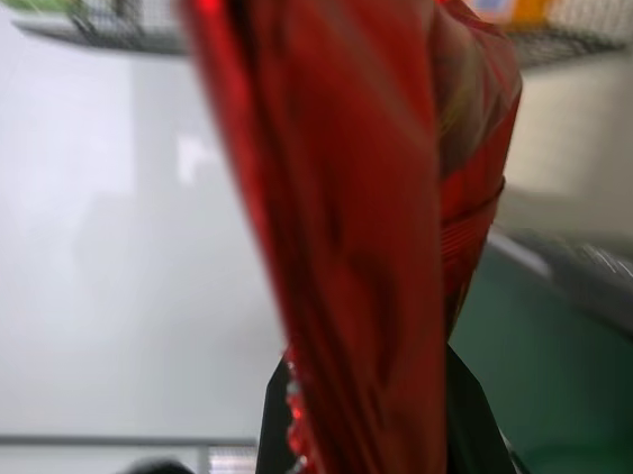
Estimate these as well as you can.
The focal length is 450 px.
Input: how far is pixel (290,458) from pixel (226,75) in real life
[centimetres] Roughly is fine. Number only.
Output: 5
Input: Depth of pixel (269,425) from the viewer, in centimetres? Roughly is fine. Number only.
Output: 7
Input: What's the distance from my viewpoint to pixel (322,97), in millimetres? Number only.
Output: 49
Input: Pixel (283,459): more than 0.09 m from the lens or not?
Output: No
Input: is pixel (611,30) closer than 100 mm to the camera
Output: No
